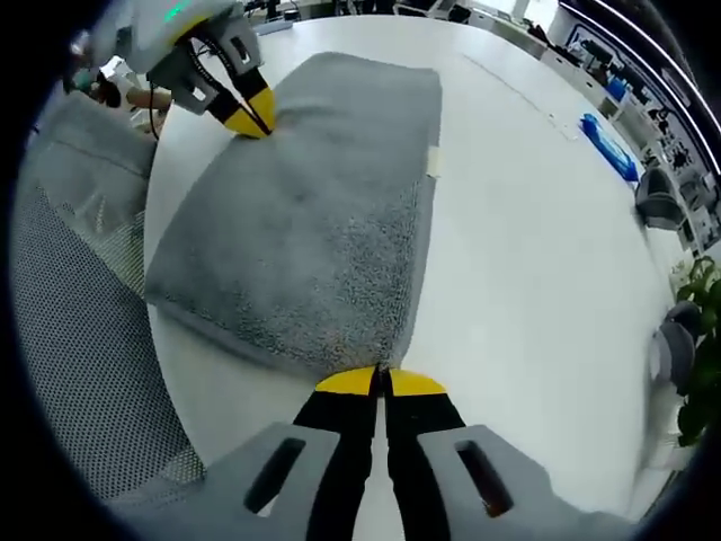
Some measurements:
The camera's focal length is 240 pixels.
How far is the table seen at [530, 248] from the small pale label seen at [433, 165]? 10.5 centimeters or so.
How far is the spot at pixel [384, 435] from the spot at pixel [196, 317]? 13.5 centimeters or so.
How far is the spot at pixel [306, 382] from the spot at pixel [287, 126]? 20.0 centimeters or so.
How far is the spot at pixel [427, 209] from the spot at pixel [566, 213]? 16.4 centimeters or so.
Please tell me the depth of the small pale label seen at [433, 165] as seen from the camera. I'd say 18.0 centimeters.
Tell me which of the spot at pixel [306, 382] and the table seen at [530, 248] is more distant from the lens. I'd go with the table seen at [530, 248].
